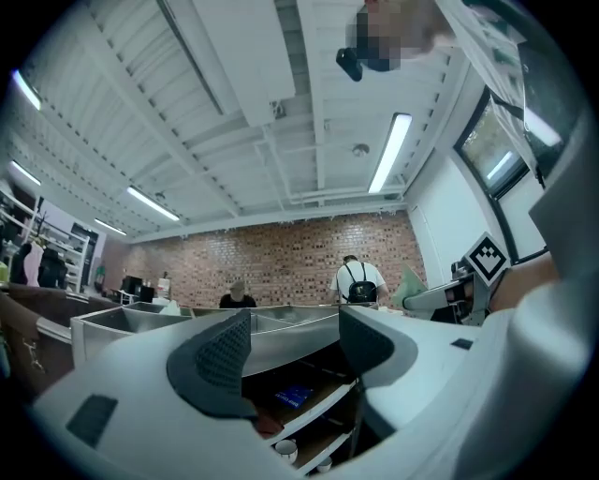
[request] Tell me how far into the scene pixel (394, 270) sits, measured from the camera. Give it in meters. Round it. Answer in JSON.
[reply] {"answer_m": 2.16}
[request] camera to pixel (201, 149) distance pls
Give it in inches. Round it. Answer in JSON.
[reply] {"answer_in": 62}
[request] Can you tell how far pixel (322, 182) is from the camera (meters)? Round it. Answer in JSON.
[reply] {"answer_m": 2.19}
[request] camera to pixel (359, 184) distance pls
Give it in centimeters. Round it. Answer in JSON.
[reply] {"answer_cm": 247}
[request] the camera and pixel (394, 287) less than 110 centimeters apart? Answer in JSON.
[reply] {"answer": false}
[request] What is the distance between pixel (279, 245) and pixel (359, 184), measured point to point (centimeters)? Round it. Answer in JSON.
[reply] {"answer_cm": 192}
